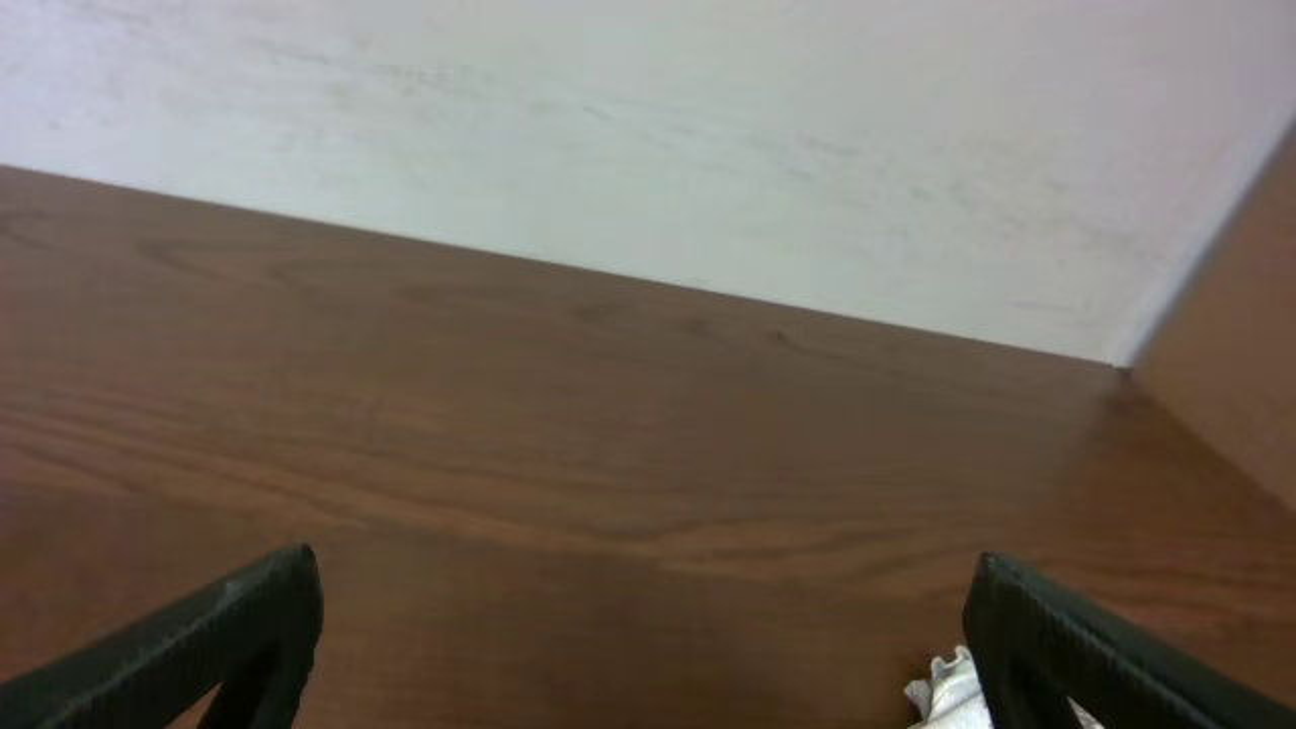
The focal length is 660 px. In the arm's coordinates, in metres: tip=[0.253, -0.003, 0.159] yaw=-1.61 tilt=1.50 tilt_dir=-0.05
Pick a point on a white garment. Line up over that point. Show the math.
White garment: at (952, 689)
Going straight down, the gripper lands: below the picture
Error right in the picture ≈ 0.139 m
Error up in the picture ≈ 0.091 m
Picture right, in the arm's axes = (cos(yaw), sin(yaw)) = (cos(-1.61), sin(-1.61)) = (-0.039, -0.999)
Picture up, in the arm's axes = (-sin(yaw), cos(yaw)) = (0.999, -0.039)
Move = error right × picture right + error up × picture up = 0.139 × (-0.039, -0.999) + 0.091 × (0.999, -0.039) = (0.085, -0.142) m
Target = tip + move = (0.253, -0.003) + (0.085, -0.142) = (0.338, -0.145) m
Length of the move = √(0.085² + (-0.142)²) = 0.165 m
Lined up already (within 0.02 m)? 0.165 ≥ 0.02, so no
